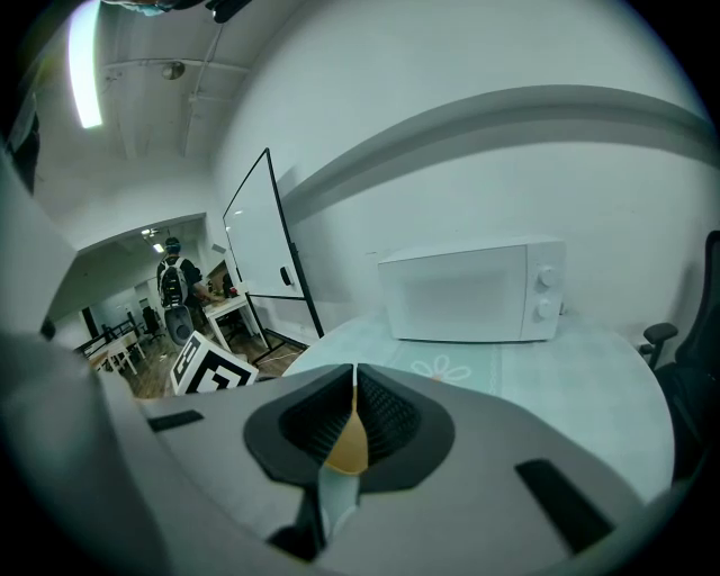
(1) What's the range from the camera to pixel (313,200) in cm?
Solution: 105.7 centimetres
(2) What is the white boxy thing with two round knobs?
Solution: It is a microwave oven.
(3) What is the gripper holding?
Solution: It is holding a spoon-like utensil with a tan end and a pale end.
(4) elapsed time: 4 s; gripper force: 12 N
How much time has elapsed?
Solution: 4 seconds
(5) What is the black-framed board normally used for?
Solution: It is normally used for writing and drawing on with dry-erase markers.
